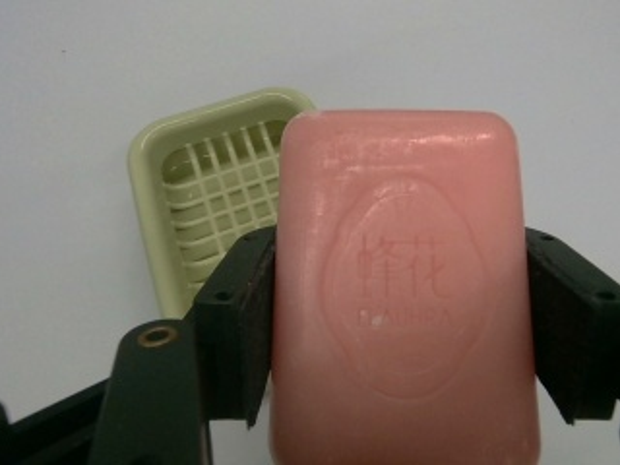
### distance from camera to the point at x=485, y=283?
7.5 cm

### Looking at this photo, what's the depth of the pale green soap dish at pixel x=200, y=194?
19.4 cm

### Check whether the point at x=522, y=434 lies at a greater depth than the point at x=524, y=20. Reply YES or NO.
NO

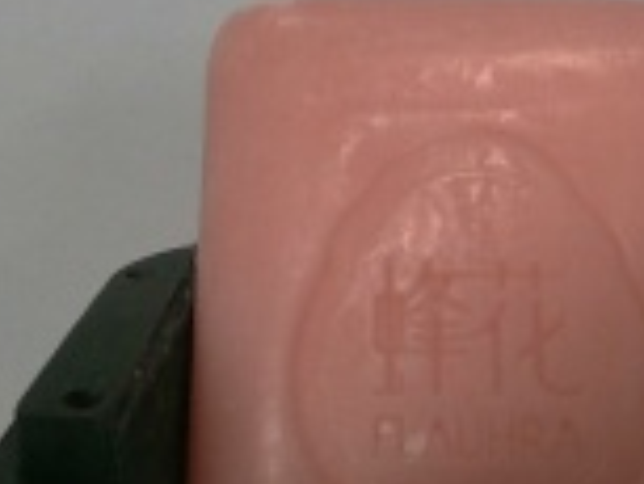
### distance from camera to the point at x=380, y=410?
7.2 cm

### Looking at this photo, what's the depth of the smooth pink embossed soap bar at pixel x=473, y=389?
7.2 cm

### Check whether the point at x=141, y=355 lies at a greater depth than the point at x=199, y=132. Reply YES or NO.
NO

